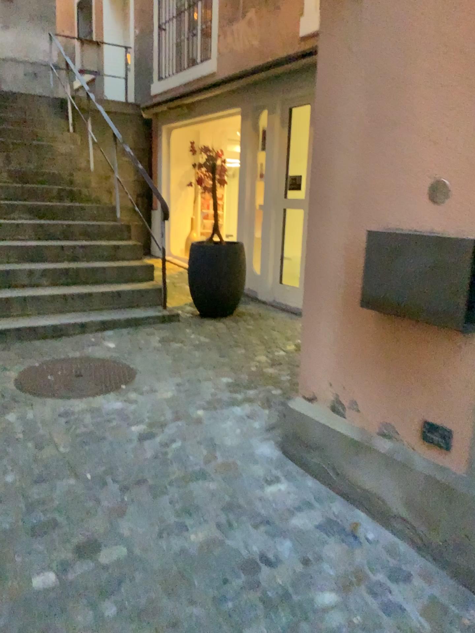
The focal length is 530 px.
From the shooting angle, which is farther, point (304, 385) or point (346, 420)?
point (304, 385)

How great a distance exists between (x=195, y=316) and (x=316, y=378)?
2627 millimetres

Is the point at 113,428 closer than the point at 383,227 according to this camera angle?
No

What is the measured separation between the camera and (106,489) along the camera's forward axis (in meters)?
2.15

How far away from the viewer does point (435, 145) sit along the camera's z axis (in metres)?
1.71

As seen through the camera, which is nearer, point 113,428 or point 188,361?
point 113,428

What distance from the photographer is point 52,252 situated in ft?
16.2

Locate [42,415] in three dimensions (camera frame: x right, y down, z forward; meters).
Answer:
(-1.03, 0.56, 2.80)

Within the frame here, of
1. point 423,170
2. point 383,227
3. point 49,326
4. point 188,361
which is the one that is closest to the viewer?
point 423,170

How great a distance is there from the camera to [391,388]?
1.95 m

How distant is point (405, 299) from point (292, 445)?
1.04 meters

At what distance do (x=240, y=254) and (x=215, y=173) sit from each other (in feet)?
2.48

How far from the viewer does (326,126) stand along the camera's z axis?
2096 millimetres

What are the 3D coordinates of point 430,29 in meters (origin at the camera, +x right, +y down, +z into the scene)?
(0.62, -0.90, 1.69)

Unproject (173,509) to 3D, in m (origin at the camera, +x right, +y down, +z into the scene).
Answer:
(-0.25, 0.78, 2.05)

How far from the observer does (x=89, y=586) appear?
5.43ft

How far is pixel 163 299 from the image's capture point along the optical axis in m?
4.88

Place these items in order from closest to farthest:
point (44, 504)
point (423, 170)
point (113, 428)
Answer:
point (423, 170) < point (44, 504) < point (113, 428)

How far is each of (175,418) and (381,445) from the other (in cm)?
121

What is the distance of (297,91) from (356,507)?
3.80 meters

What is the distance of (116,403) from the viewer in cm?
299

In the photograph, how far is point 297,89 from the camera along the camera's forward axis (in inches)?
185

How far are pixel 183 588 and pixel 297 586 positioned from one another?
0.36m
